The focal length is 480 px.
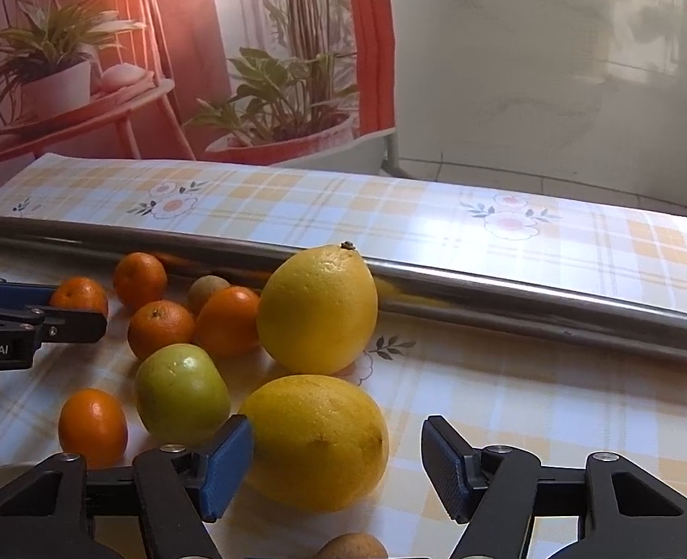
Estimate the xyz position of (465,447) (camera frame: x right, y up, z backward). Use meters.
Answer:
(0.028, -0.038, -0.104)

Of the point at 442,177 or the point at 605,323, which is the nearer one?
the point at 605,323

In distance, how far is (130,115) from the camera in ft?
2.763

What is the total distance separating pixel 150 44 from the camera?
0.786m

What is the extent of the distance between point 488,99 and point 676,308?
107.4 cm

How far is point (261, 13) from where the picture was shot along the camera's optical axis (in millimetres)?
846

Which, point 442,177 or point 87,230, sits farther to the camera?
point 442,177

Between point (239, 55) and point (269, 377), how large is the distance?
0.827m

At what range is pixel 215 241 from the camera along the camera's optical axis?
0.300m

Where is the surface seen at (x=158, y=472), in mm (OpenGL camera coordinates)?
(-35, -36, -82)

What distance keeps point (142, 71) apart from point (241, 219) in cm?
64.0

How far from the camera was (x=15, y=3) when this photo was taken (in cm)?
60.5

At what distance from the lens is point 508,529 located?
0.065 m

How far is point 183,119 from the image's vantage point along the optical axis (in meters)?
0.908

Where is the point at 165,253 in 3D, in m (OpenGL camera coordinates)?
(-0.116, 0.018, -0.300)

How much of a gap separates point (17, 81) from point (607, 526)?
99.0 centimetres

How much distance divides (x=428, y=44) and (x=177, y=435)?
3.926 ft

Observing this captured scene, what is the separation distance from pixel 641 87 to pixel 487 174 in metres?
0.517

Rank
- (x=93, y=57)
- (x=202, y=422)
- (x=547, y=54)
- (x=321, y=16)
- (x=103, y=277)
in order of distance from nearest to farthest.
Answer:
1. (x=202, y=422)
2. (x=103, y=277)
3. (x=93, y=57)
4. (x=321, y=16)
5. (x=547, y=54)

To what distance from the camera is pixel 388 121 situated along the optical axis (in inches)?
44.37

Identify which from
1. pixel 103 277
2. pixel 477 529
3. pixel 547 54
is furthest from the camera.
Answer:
pixel 547 54

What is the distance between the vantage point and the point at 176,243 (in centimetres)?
30.1
